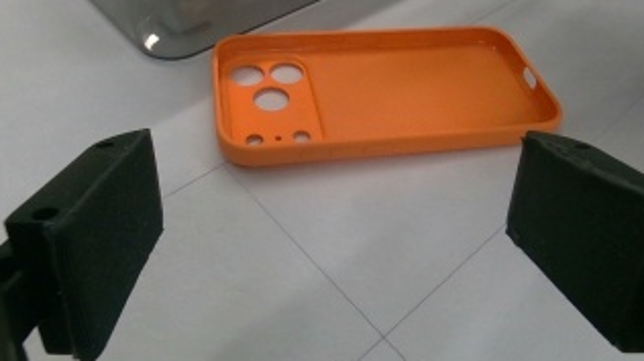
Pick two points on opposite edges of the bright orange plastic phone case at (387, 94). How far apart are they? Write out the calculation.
Physical size ≈ 15.5 cm
Edges: (217, 101), (547, 88)
Size in pixels = √((547 - 217)² + (101 - 88)²) = 330 px
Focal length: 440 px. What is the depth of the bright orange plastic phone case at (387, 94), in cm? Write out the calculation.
Depth = focal length × physical size / size in pixels = 440 × 15.5 / 330 = 20.7 cm
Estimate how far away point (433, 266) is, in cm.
15.8
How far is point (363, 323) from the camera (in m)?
0.144
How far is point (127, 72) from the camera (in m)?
0.213
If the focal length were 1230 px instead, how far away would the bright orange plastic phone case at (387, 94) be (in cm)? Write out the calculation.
Depth = focal length × physical size / size in pixels = 1230 × 15.5 / 330 = 57.8 cm
